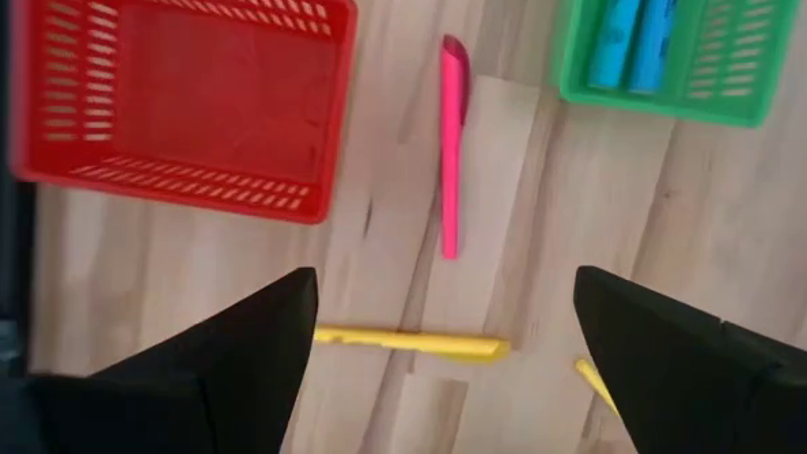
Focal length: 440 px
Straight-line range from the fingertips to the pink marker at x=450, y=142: one hundred seventy-three millimetres.
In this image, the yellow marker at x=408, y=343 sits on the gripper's left.
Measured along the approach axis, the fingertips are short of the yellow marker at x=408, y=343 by one hundred fifty-two millimetres.
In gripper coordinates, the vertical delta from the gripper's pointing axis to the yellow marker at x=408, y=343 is one hundred twenty-seven millimetres down.
